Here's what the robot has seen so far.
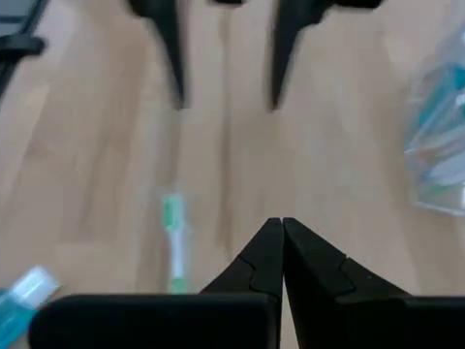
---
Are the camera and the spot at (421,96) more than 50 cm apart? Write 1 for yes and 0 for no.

0

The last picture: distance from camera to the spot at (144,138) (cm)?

30.0 cm.

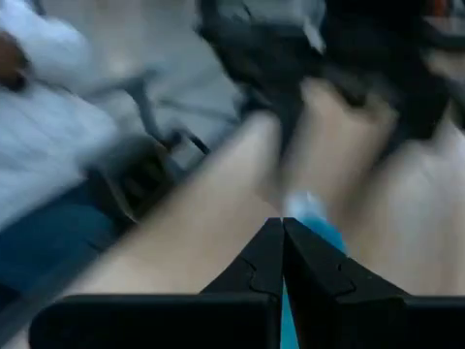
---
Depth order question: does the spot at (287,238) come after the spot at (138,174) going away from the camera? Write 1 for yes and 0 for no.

0

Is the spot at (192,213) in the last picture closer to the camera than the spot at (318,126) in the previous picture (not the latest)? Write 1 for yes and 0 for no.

1

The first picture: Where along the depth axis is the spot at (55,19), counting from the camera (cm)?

39.2 cm.

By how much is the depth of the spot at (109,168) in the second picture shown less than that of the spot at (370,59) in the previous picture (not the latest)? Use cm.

16.9 cm.

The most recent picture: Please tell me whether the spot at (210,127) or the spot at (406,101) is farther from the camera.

The spot at (210,127).

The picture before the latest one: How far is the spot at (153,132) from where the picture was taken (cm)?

30.3 cm.

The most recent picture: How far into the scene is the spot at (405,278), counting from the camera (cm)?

15.6 cm.

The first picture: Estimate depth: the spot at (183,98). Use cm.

13.5 cm.

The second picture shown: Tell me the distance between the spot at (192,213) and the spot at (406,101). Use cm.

14.4 cm.

